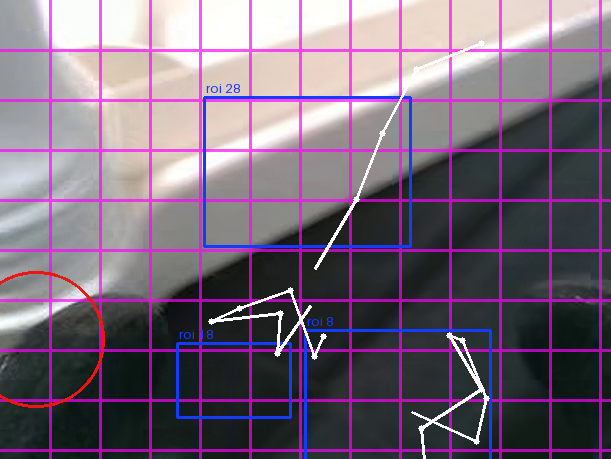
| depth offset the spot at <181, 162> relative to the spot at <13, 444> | 3 in |
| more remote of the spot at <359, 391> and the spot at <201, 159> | the spot at <359, 391> |
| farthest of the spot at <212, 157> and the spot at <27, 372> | the spot at <212, 157> |
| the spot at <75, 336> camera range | 3 in |
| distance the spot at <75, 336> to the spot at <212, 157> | 3 in |
